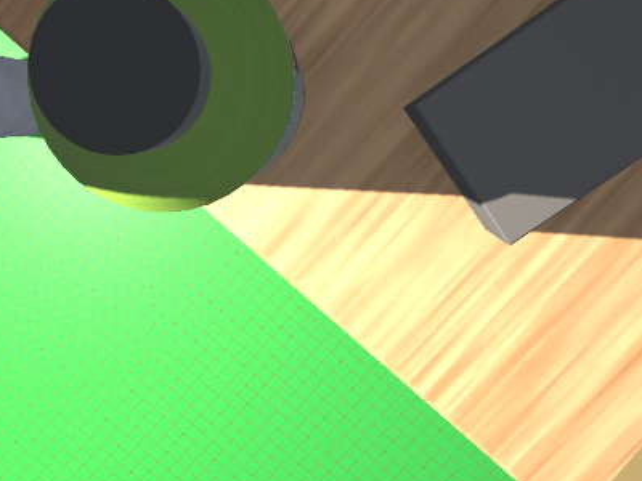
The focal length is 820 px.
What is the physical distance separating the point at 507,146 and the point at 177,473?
90.1 centimetres

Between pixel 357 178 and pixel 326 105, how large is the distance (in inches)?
1.03

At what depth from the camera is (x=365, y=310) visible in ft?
0.907

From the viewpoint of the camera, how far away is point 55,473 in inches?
40.91

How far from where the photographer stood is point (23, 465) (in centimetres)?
103.8

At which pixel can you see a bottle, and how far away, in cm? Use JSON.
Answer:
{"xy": [162, 77], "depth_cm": 14.1}

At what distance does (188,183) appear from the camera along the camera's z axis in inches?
6.82

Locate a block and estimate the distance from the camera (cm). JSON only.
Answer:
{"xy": [634, 50], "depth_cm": 22.7}

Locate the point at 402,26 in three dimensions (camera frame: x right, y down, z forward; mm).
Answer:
(26, -69, 263)

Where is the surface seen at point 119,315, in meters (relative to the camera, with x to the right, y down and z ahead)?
(-0.249, 0.092, 1.008)

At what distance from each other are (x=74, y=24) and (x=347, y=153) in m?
0.139

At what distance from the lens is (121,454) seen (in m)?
1.035

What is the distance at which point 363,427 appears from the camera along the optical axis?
1027mm

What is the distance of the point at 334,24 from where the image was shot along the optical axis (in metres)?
0.263

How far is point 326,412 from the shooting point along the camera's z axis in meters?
1.024
